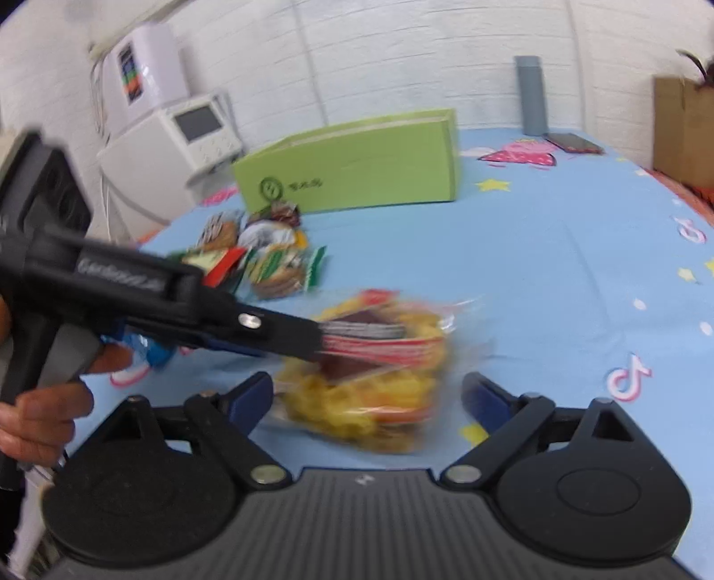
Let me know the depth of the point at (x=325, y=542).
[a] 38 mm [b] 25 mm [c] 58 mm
[a]
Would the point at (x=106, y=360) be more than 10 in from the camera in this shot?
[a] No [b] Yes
[a]
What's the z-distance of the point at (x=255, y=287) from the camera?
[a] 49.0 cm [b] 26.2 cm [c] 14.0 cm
[b]
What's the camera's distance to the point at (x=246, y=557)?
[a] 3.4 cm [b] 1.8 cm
[a]
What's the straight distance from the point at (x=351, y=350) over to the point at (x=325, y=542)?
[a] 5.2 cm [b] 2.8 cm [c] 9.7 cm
[c]
